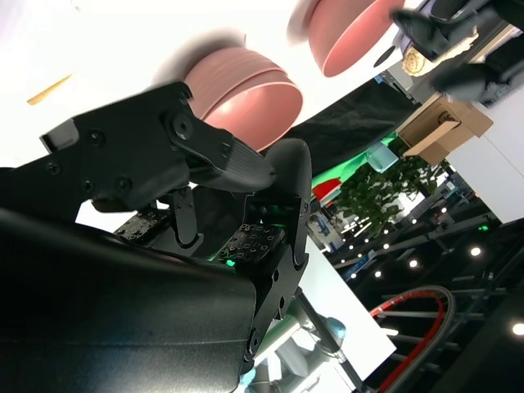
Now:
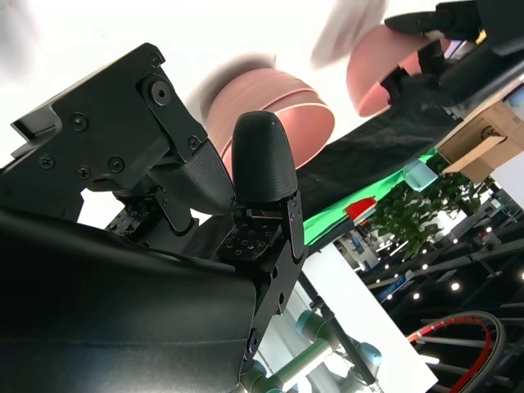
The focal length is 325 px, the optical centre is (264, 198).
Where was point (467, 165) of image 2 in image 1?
[425, 149]
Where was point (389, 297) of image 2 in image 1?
[353, 276]
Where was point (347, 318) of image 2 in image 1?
[314, 295]
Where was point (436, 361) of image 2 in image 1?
[396, 333]
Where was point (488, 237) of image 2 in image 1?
[443, 217]
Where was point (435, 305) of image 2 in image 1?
[396, 282]
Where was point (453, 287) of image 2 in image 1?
[412, 264]
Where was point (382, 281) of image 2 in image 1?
[347, 261]
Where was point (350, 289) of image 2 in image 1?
[316, 268]
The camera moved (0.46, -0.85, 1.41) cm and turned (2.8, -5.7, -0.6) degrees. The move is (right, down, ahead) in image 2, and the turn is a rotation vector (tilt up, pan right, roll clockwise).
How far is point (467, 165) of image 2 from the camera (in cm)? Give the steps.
Match in image 1: (425, 149)
Lens distortion: small
Corrected for the turn = (425, 149) rotated by (-2.8, 5.7, 0.6) degrees = (467, 165)
Parallax in x = 467 − 467 = 0 px, too small to triangulate
Depth by eye ≈ 201.0 cm
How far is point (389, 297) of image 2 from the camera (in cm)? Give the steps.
Match in image 1: (353, 276)
Lens distortion: small
Corrected for the turn = (353, 276) rotated by (-2.8, 5.7, 0.6) degrees = (389, 297)
Parallax in x = 389 − 389 = 0 px, too small to triangulate
Depth by eye ≈ 566.8 cm
